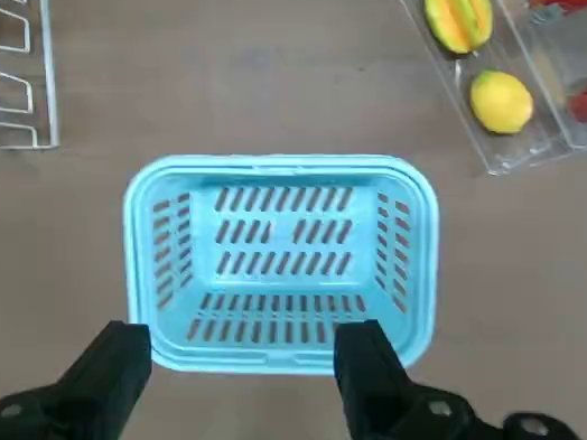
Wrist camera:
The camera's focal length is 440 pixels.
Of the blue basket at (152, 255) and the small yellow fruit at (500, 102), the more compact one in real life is the small yellow fruit.
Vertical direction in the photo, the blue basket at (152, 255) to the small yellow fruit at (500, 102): up.
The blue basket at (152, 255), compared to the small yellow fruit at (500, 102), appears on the left side in the image.
